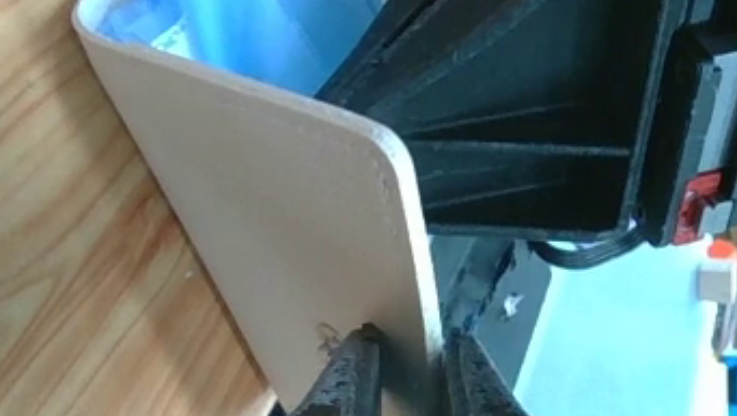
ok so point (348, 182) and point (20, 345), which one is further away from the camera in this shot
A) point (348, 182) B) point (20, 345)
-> B
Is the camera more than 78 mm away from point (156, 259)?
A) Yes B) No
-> A
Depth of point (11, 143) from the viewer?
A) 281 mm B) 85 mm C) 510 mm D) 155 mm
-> D
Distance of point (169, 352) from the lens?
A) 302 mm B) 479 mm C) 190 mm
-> C
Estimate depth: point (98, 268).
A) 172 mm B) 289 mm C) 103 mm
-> A
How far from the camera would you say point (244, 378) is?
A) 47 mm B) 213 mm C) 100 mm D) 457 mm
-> B
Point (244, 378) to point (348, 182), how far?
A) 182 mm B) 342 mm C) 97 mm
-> C
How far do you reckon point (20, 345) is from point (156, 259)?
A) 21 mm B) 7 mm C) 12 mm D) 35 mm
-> D
